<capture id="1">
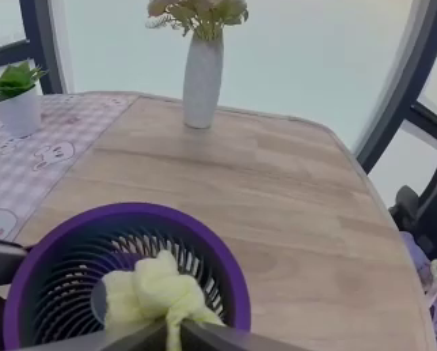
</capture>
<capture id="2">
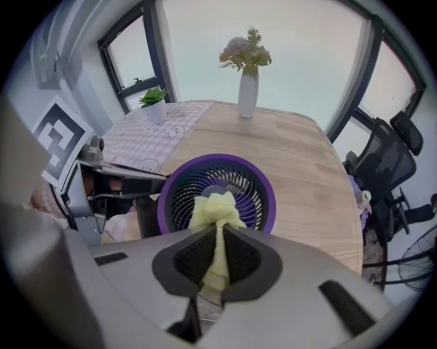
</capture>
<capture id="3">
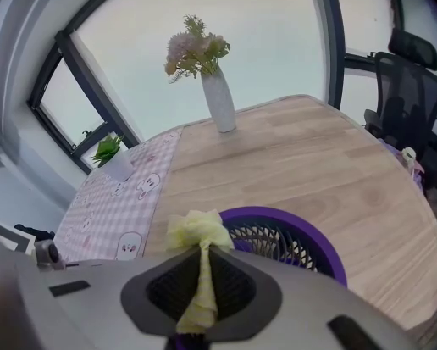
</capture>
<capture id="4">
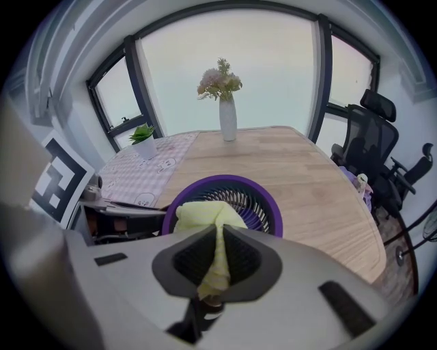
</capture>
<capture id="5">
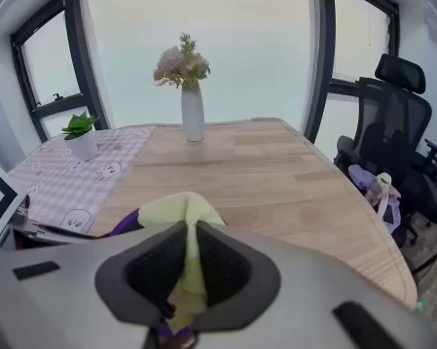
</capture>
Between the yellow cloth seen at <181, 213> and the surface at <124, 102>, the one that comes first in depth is the yellow cloth seen at <181, 213>.
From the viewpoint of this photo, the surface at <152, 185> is 33 centimeters away.
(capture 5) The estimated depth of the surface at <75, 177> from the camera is 33 centimeters.
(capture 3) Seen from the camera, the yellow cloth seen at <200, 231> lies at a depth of 11 centimeters.
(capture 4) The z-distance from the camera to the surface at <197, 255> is 7 centimeters.
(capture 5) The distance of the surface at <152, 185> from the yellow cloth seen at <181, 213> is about 24 centimeters.
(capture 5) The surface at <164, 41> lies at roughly 65 centimeters from the camera.
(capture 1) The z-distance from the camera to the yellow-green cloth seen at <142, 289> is 10 centimeters.
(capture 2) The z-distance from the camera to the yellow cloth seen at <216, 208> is 12 centimeters.
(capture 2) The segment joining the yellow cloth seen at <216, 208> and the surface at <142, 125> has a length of 59 centimeters.
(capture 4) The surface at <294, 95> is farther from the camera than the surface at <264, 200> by 53 centimeters.
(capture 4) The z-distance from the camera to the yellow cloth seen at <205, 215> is 12 centimeters.
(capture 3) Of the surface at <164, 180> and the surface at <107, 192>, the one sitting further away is the surface at <107, 192>.
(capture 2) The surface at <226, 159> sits 16 centimeters from the camera.
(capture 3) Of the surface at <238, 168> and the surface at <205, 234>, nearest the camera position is the surface at <205, 234>.
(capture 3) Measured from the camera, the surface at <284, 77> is 72 centimeters away.
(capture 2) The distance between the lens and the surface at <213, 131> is 35 centimeters.
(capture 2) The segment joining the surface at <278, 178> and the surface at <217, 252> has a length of 21 centimeters.
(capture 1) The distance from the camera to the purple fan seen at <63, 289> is 11 centimeters.
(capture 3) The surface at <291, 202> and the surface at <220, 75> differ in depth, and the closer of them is the surface at <291, 202>.
